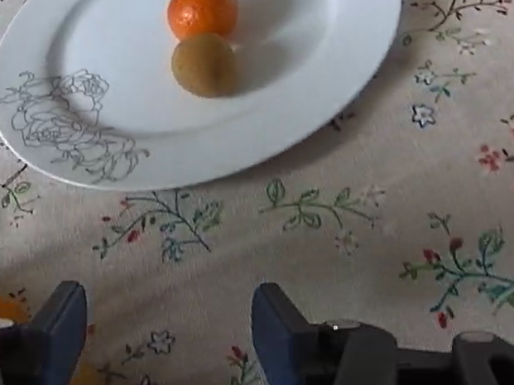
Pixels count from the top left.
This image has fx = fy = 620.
the on-screen vertical direction for getting the tangerine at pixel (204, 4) to the white plate at pixel (88, 101) is down
Moving the tangerine over to the white plate at pixel (88, 101) requires a horizontal shift in the frame to the left.
Since the brown round fruit at pixel (204, 64) won't move, the white plate at pixel (88, 101) must go to the right in the image to meet it.
